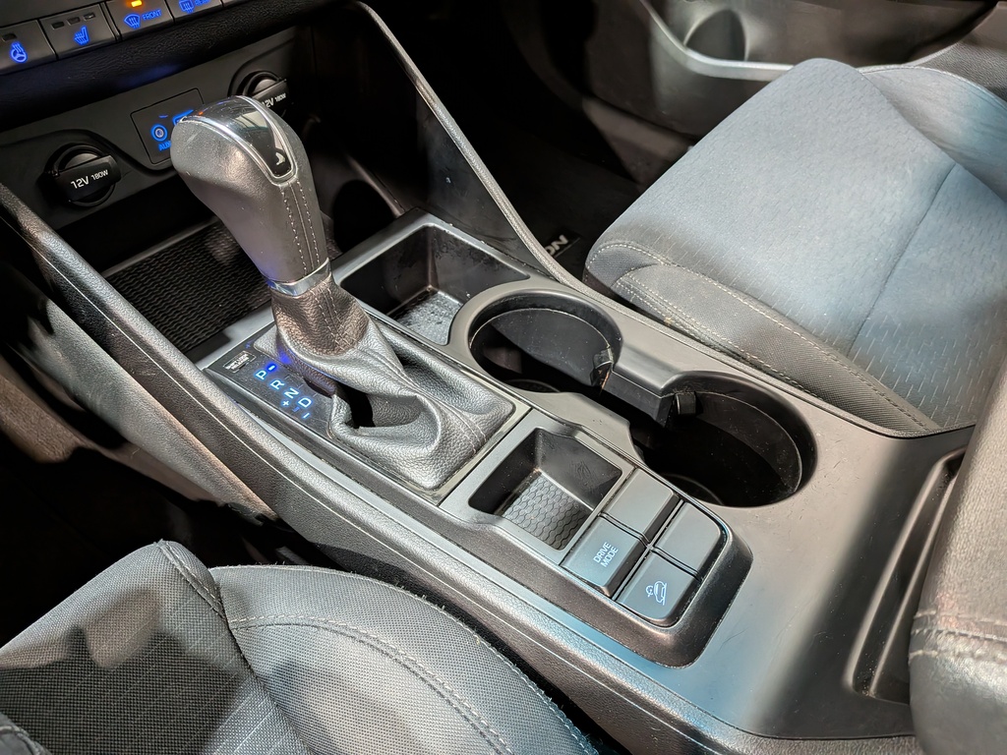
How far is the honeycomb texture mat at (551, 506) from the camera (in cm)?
36.2
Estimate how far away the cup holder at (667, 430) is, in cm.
42.4
